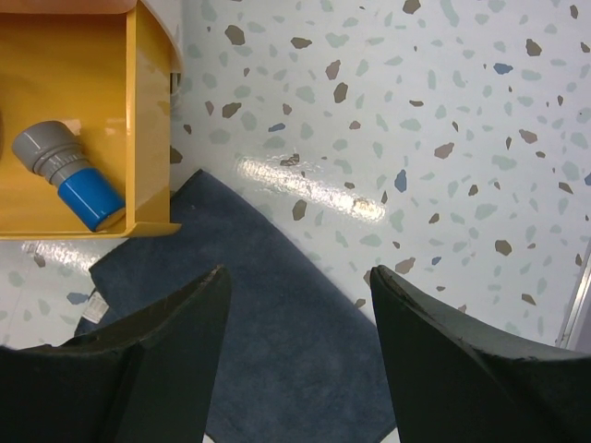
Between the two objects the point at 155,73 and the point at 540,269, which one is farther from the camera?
the point at 540,269

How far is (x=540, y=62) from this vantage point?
1.184ft

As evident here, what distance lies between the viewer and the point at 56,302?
328 mm

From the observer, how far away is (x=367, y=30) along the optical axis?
0.348m

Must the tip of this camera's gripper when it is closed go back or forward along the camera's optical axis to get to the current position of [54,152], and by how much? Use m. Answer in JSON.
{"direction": "forward", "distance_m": 0.058}

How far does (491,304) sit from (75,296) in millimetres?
398

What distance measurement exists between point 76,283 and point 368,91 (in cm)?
32.7

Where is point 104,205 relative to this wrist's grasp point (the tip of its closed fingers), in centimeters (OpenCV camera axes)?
(-11.6, -3.1, 6.4)

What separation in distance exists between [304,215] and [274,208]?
1.13 inches

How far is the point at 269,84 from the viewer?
1.120ft

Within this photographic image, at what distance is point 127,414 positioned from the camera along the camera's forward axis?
6.4 cm

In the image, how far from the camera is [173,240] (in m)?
0.322

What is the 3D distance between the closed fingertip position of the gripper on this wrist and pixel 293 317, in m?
0.196

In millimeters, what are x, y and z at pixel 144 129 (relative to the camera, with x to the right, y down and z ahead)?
(-82, -50, 186)

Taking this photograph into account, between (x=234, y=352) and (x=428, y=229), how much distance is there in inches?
8.56

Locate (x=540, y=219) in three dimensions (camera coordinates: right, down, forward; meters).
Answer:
(0.240, -0.008, 0.362)

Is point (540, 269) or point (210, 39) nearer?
point (210, 39)

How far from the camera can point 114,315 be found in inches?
12.68

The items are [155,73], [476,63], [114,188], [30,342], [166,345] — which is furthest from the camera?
[476,63]

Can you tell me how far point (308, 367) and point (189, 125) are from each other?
25.1 centimetres

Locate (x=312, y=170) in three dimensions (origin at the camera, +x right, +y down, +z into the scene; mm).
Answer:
(9, -54, 345)

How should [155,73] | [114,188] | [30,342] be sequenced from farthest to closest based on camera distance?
1. [30,342]
2. [114,188]
3. [155,73]

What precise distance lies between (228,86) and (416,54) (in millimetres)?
184

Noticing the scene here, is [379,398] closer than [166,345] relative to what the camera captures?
No

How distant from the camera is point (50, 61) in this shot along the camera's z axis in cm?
23.2

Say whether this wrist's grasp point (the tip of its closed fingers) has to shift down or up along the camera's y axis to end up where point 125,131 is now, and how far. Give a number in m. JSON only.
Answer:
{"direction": "up", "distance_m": 0.081}

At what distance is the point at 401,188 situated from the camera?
35.2 cm
